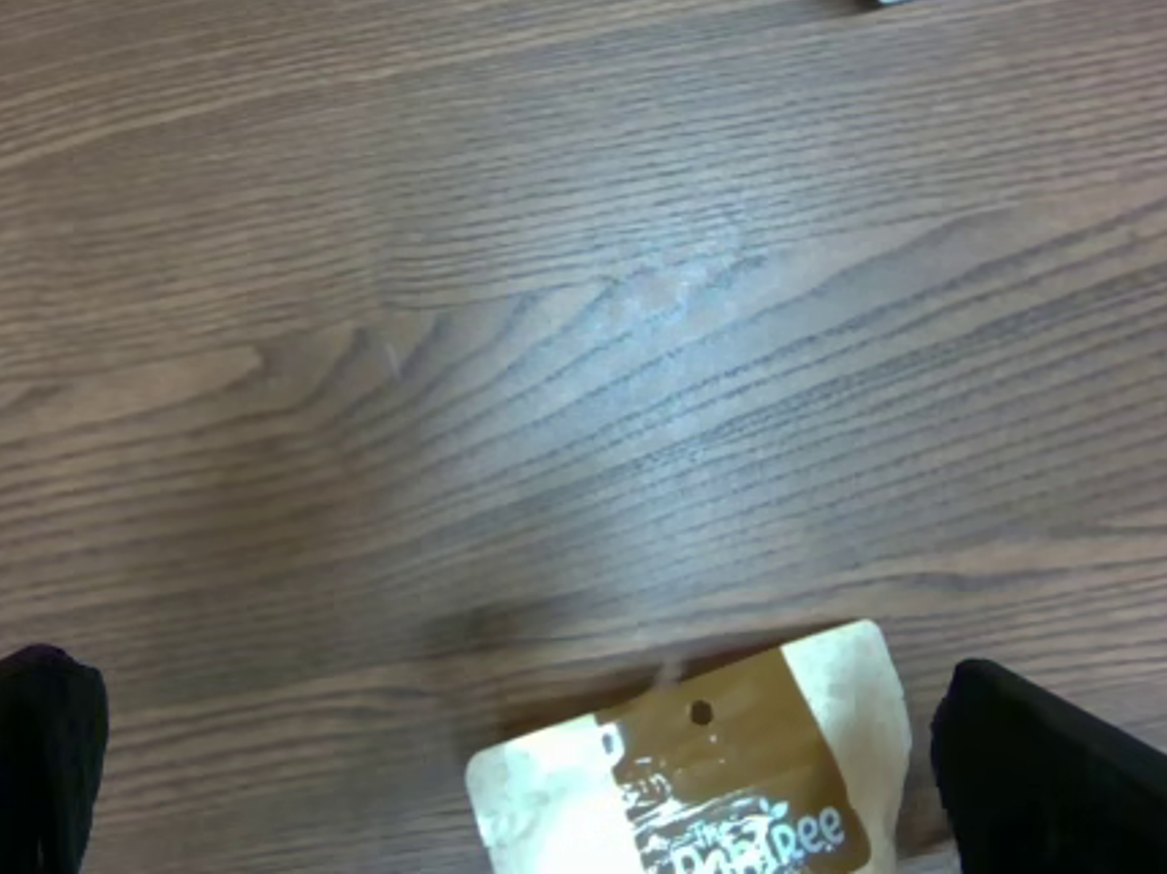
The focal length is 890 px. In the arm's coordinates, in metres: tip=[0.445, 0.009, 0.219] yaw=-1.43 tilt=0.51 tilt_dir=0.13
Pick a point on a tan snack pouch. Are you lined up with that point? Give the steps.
Tan snack pouch: pixel (734, 777)
Spot straight below the gripper: (501, 516)
Gap right in the picture ≈ 0.072 m
Gap up in the picture ≈ -0.075 m
Picture right, in the arm's axes = (cos(yaw), sin(yaw)) = (cos(-1.43), sin(-1.43)) = (0.140, -0.990)
Picture up, in the arm's axes = (-sin(yaw), cos(yaw)) = (0.990, 0.140)
Move = gap right · picture right + gap up · picture up = 0.072 · (0.140, -0.990) + (-0.075) · (0.990, 0.140) = (-0.064, -0.082) m
Target = tip + move = (0.445, 0.009) + (-0.064, -0.082) = (0.381, -0.073) m
Length of the move = √((-0.064)² + (-0.082)²) = 0.104 m
Lined up (within 0.02 m)? 0.104 ≥ 0.02, so no
